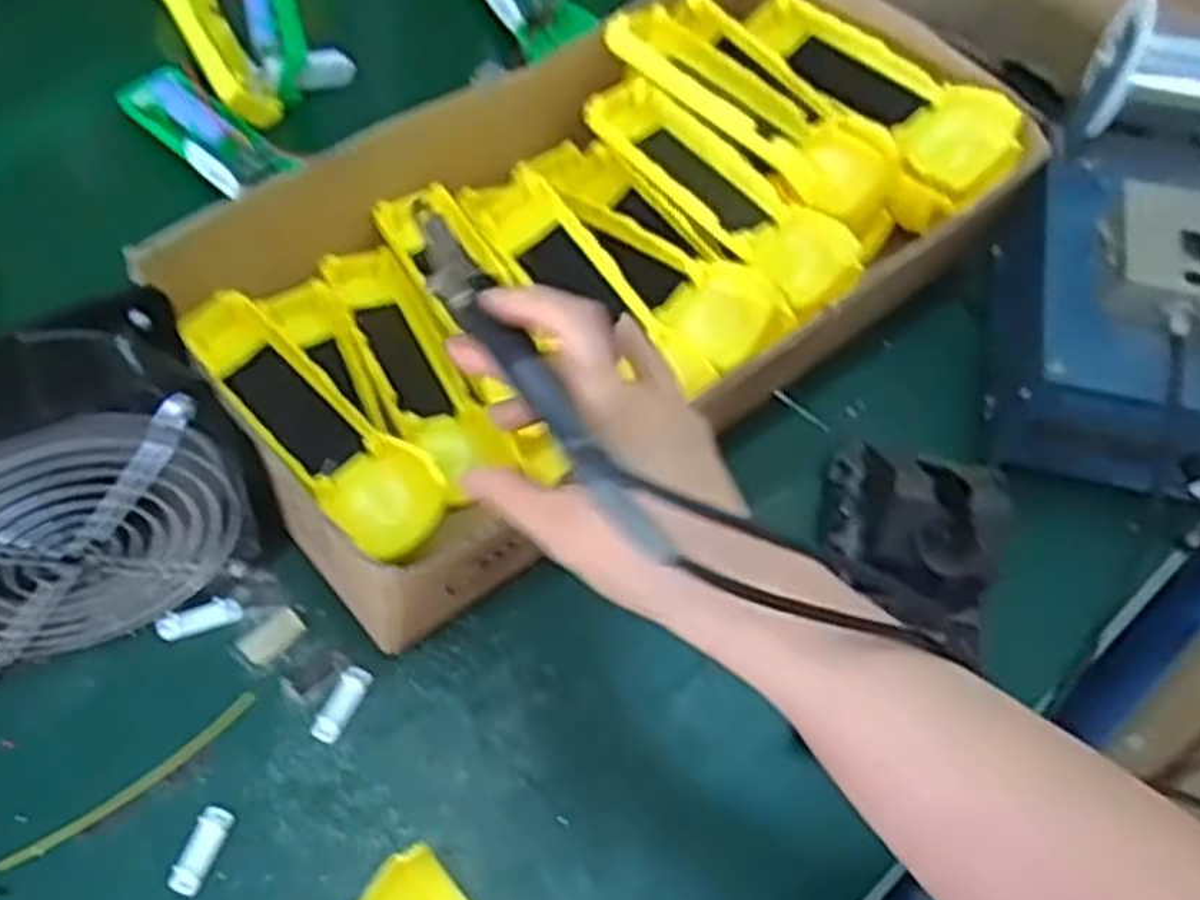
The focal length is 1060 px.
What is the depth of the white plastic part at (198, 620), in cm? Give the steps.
Opposite edges: (156, 634), (242, 606)
Physical size ≈ 4.3 cm
Size in the image = √((242 − 156)² + (634 − 606)²) = 90 px
Distance from the camera = focal length × physical size / size in the image = 1060 × 4.3 / 90 = 50.6 cm
